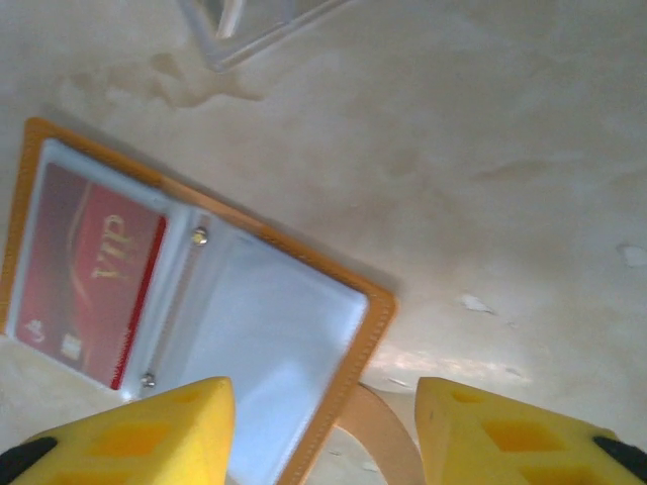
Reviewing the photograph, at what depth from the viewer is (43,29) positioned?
0.155 metres

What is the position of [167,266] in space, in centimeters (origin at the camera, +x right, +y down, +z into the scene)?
(-6.0, 0.7, 15.3)

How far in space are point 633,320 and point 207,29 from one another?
176mm

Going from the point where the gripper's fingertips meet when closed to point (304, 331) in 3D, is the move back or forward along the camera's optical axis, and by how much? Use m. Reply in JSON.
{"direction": "forward", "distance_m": 0.051}

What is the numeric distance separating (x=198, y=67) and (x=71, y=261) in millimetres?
95

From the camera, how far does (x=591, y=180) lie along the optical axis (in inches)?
4.87

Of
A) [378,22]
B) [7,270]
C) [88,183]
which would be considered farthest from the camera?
[7,270]

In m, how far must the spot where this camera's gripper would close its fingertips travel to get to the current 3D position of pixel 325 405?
0.066

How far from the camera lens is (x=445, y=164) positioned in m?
0.132

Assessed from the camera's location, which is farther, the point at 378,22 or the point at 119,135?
the point at 119,135

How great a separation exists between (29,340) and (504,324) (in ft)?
0.673

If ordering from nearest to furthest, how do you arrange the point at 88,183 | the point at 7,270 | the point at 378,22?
the point at 378,22 → the point at 88,183 → the point at 7,270

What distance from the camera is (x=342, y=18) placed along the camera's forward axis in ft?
0.427

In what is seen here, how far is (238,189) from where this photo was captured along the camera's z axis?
15.0cm

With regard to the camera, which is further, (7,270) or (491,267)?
(7,270)

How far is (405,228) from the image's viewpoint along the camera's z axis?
0.139 meters

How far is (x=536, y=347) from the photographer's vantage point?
0.138 metres

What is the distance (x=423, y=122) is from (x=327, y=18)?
4.7 centimetres

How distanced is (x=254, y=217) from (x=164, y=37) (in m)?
0.074

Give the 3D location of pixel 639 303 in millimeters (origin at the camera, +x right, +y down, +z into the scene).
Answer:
(103, 18, 128)

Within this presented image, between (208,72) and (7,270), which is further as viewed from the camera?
(7,270)

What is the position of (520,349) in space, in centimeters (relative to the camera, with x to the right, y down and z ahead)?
(6.9, 3.6, 13.9)

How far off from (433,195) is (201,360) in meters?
0.109

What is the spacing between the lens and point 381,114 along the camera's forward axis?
0.439 feet

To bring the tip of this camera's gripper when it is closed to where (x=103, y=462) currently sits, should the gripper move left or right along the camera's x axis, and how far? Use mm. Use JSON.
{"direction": "left", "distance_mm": 33}

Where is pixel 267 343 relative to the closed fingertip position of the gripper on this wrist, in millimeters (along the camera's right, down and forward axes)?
(-22, 1, 56)

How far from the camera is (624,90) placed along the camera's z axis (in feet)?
0.385
